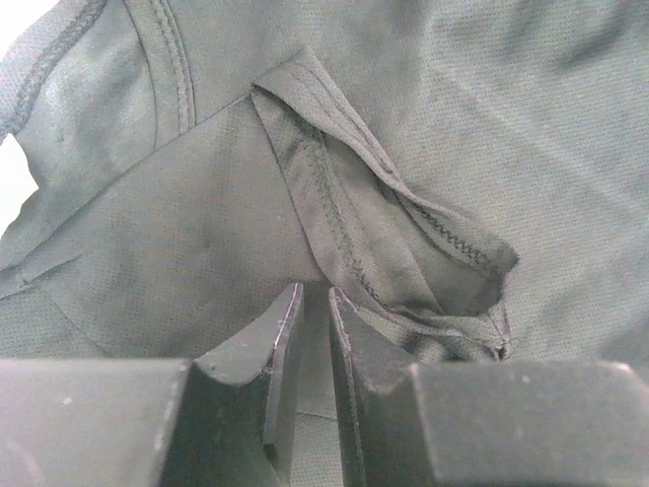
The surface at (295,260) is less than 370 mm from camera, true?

Yes

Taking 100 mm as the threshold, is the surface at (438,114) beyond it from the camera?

Yes

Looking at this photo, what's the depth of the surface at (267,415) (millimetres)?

63

